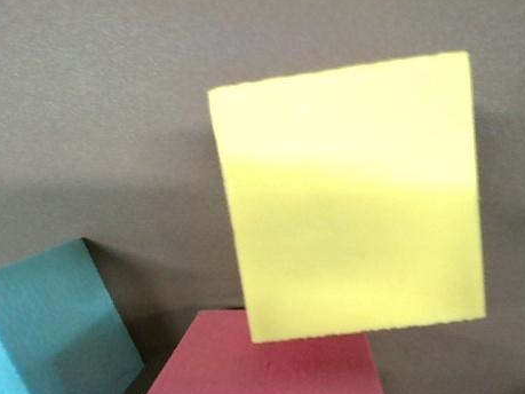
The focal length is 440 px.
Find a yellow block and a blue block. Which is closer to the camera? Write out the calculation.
Yellow block: pixel (348, 162), depth ≈ 10.1 cm
Blue block: pixel (38, 356), depth ≈ 12.9 cm
Compare the depths: 10.1 < 12.9
Closer to the camera: yellow block
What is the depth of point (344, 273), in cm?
10.7
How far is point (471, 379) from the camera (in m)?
0.18
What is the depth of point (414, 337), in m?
0.17
